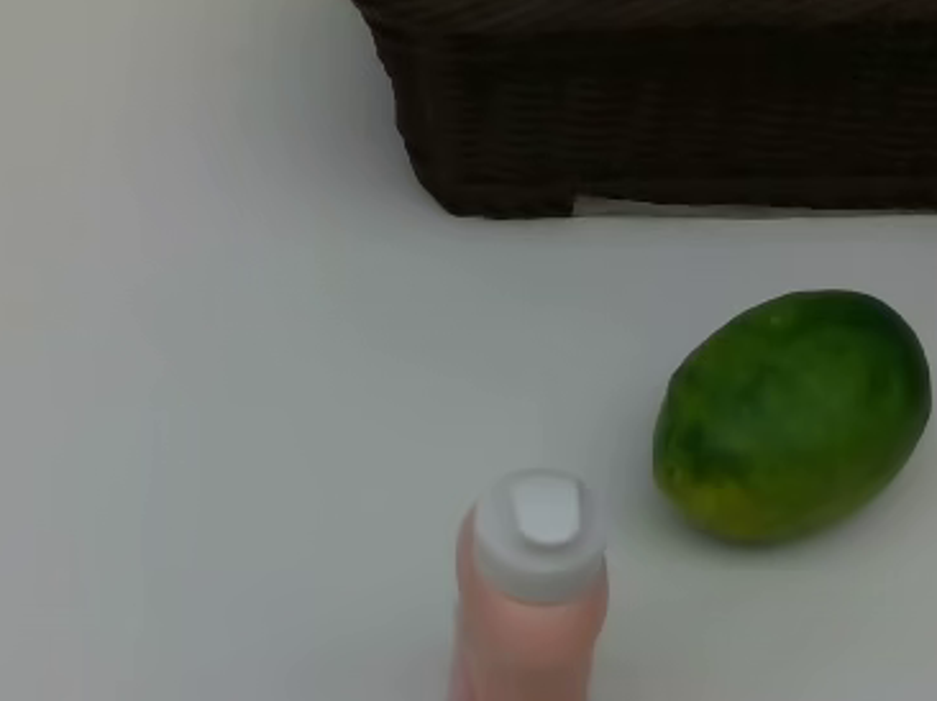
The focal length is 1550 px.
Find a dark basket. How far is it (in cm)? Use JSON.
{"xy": [771, 121], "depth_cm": 49.9}
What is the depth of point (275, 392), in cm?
49.5
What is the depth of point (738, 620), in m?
0.440
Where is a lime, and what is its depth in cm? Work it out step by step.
Location: (792, 415)
Edge pixels: (674, 510), (906, 325)
Size in pixels = √((906 - 674)² + (510 - 325)²) = 297 px
Actual size ≈ 7.9 cm
Depth = focal length × actual size / size in pixels = 1550 × 7.9 / 297 = 41.2 cm
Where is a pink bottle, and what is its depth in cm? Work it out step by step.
Location: (526, 658)
Edge pixels: (455, 649), (592, 658)
Size in pixels = √((592 - 455)² + (658 - 649)²) = 137 px
Actual size ≈ 3.1 cm
Depth = focal length × actual size / size in pixels = 1550 × 3.1 / 137 = 35.1 cm
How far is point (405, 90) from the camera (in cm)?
50.6
